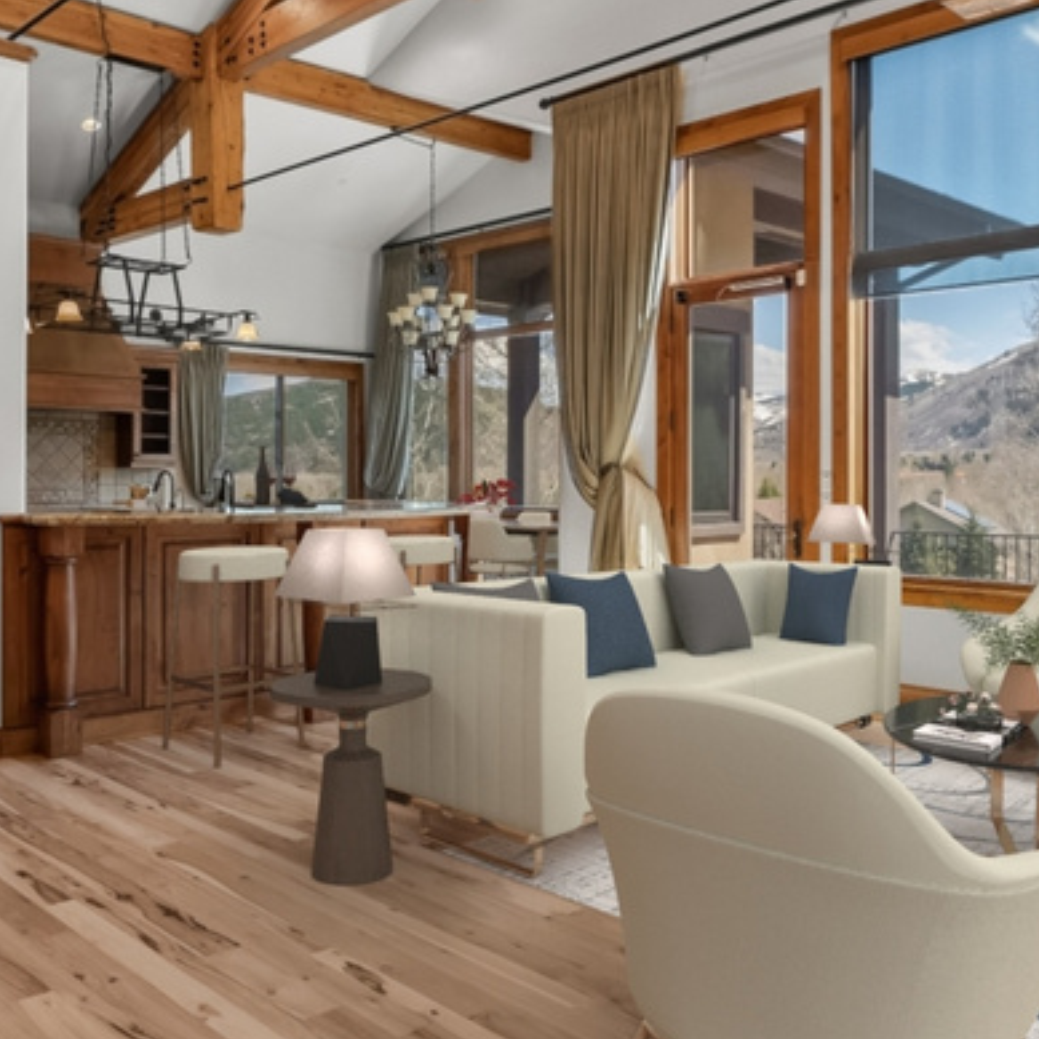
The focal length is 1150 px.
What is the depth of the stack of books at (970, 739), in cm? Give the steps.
Edges: (911, 740), (1006, 744)
Physical span ≈ 28.8 cm
Span in pixels = sqrt((1006 - 911)^2 + (744 - 740)^2) = 95 px
Depth = focal length * physical span / span in pixels = 1150 * 28.8 / 95 = 348.6 cm
